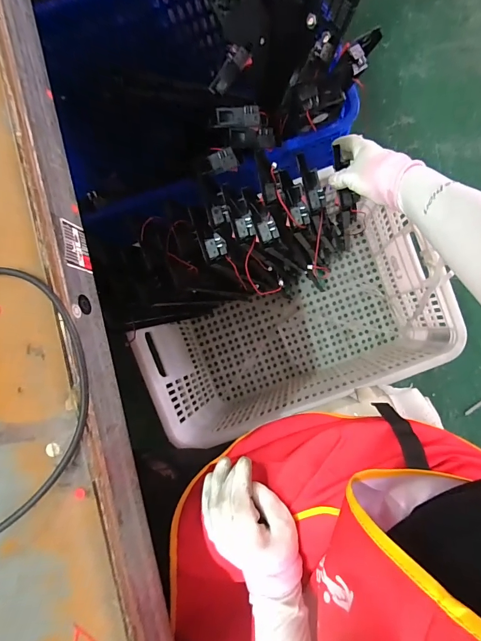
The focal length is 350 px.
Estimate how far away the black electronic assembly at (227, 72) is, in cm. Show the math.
Opposite edges: (243, 46), (220, 95)
Real size ≈ 9.0 cm
Size in pixels = √((243 − 220)² + (95 − 46)²) = 54 px
Depth = focal length × real size / size in pixels = 350 × 9.0 / 54 = 58.3 cm
